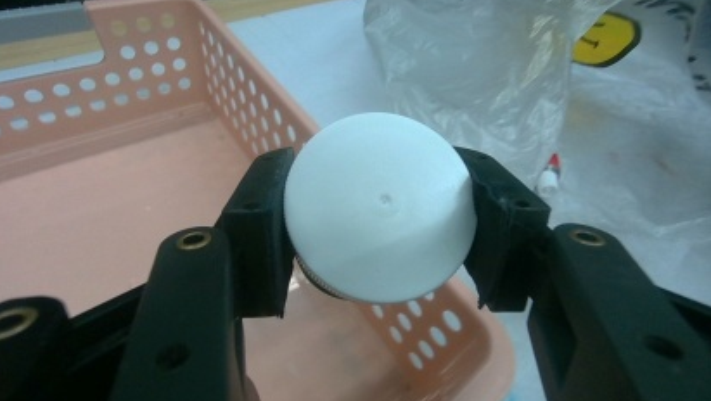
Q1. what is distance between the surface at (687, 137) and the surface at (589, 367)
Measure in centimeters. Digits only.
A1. 43.5

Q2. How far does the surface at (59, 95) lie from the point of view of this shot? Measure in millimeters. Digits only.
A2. 239

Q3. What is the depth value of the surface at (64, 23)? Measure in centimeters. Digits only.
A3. 22.0

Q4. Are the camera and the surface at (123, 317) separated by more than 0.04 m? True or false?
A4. true

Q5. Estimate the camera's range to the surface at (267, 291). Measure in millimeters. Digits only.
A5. 67

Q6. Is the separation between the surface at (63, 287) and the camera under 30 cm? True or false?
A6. true

